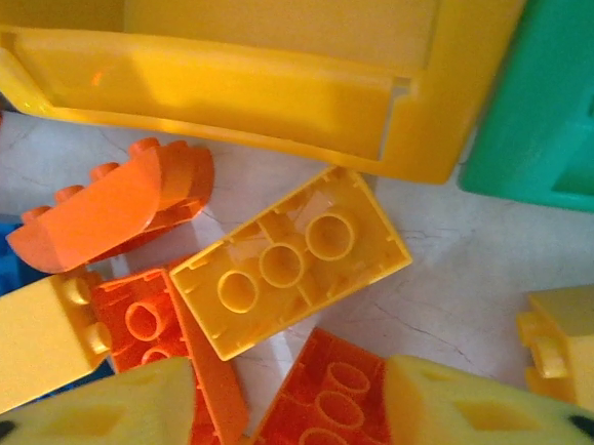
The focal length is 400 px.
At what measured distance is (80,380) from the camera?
0.137 metres

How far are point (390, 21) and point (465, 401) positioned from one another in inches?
3.80

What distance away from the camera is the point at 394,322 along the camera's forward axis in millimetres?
128

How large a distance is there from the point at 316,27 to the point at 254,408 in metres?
0.130

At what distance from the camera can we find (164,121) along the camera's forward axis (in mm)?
100

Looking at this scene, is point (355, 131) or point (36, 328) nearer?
point (355, 131)

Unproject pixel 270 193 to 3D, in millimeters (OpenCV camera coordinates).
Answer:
(-9, -10, 133)

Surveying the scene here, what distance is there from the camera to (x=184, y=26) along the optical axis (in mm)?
127

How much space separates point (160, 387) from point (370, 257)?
0.059m

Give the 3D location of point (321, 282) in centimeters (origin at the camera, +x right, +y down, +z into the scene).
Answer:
(0.7, 1.7, 11.2)

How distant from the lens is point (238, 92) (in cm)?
8.8

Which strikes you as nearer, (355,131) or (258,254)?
(355,131)

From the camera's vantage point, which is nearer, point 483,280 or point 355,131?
point 355,131

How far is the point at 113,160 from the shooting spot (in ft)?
0.482

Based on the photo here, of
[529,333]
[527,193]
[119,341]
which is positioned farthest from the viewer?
[119,341]

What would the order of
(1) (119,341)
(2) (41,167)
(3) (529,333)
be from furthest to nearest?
(2) (41,167)
(1) (119,341)
(3) (529,333)

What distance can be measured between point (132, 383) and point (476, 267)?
96 mm

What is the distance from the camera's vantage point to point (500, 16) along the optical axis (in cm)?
5.6

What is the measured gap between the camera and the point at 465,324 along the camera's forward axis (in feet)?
0.401

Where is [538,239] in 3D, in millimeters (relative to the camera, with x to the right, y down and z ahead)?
(67, 5, 114)

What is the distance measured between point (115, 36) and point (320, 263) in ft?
0.245

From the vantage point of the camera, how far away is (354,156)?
90 mm
